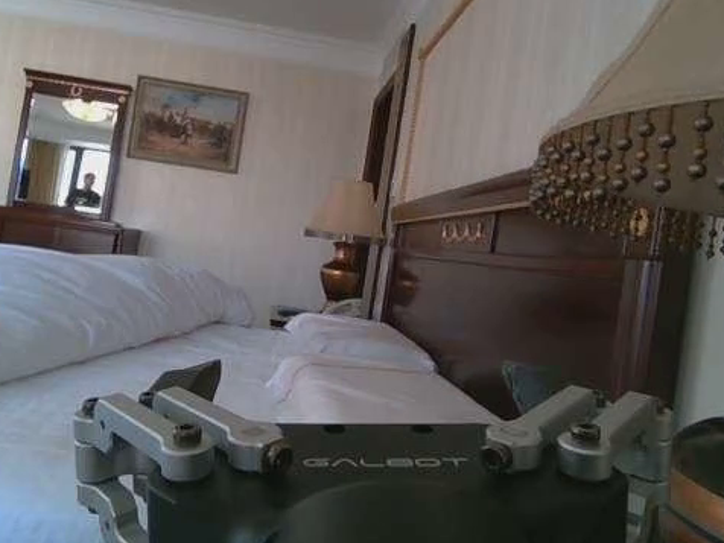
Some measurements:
(1) I'm about to grab the painting at (184,123). How wide is it? Reply in plain English.
Solution: The breadth of the painting at (184,123) is about 2.6 ft.
(2) What's the distance to the dark dresser at (57,230) from the camera position? Reply in plain English.
Solution: From where the picture was taken, the dark dresser at (57,230) is about 12.3 ft away.
(3) i need the depth for the lamp at (347,219)
Reply in plain English.
Solution: The camera sees the lamp at (347,219) at a depth of 9.9 ft.
